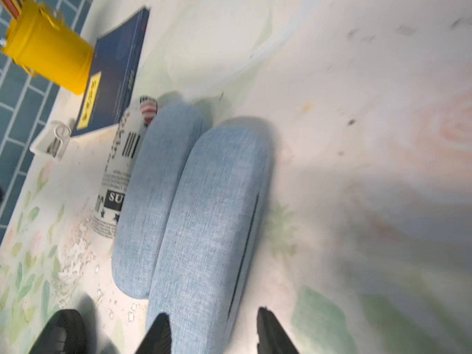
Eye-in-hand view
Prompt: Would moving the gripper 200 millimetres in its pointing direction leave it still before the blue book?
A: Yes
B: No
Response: A

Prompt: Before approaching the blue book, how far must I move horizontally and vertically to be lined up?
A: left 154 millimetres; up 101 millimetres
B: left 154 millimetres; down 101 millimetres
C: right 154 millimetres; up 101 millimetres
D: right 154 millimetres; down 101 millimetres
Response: A

